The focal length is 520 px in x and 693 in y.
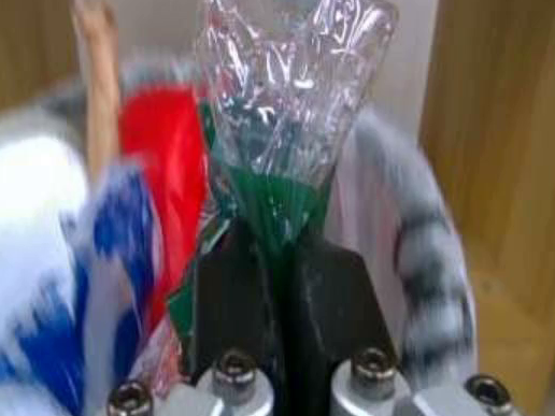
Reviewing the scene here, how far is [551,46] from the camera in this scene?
1.919 feet

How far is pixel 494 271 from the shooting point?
667mm

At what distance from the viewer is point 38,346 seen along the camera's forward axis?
0.551ft

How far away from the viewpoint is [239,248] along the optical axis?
125mm

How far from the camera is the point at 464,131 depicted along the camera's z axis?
2.497 feet

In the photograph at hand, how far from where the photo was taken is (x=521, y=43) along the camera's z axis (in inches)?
25.05

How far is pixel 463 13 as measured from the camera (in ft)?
2.472

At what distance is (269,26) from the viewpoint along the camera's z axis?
0.137m

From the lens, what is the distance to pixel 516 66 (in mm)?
644

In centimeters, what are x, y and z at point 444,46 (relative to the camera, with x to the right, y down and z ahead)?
(24.4, -18.0, 80.9)
